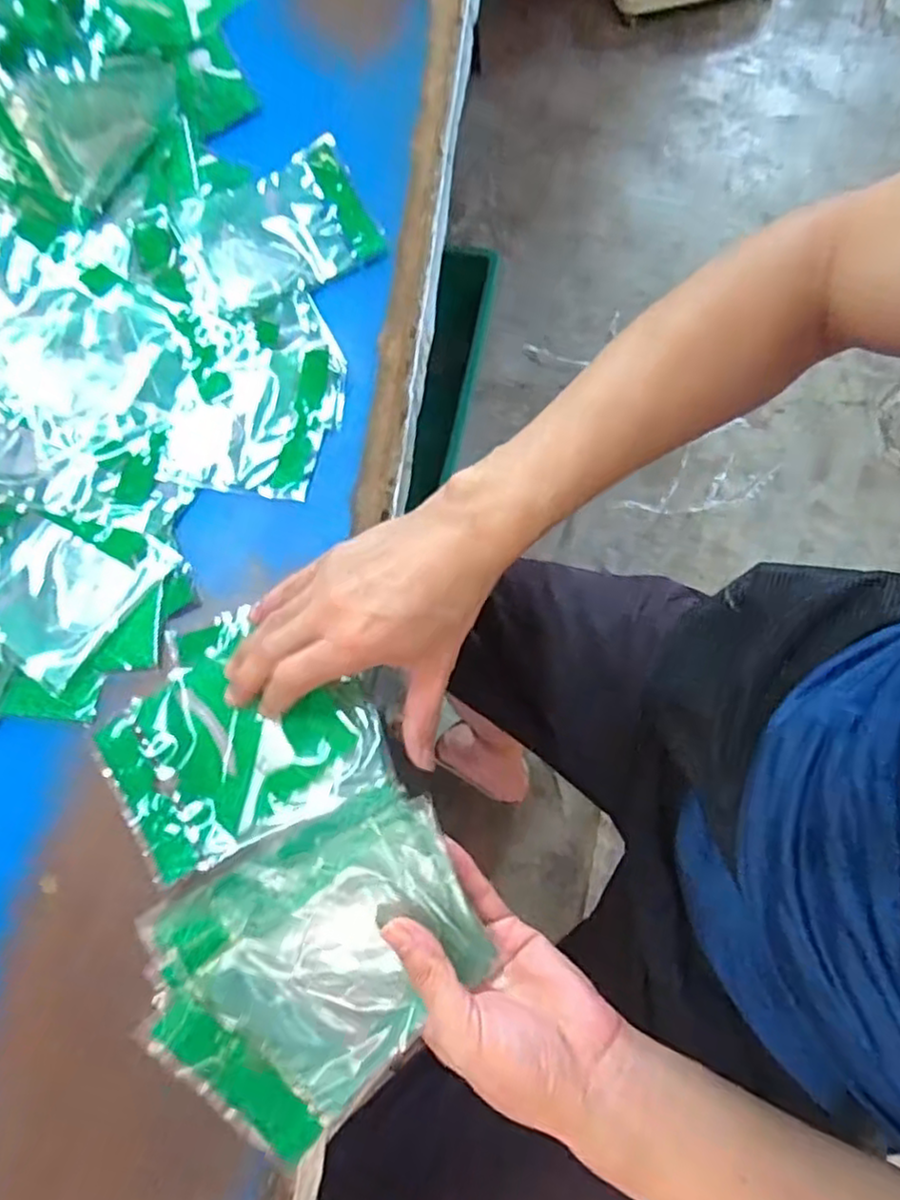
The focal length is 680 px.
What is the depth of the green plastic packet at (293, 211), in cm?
50.1
